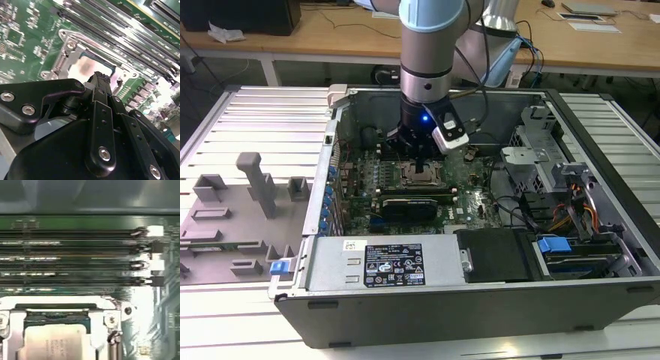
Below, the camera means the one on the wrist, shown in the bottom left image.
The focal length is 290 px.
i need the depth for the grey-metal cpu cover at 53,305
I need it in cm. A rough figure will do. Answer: 18 cm
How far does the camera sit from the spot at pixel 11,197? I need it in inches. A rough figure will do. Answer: 6 in
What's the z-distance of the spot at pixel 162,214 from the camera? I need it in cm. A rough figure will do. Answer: 20 cm
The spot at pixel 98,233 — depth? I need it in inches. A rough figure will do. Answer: 8 in
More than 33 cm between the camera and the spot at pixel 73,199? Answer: nope
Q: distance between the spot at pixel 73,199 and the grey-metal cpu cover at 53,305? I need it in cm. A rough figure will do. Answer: 7 cm
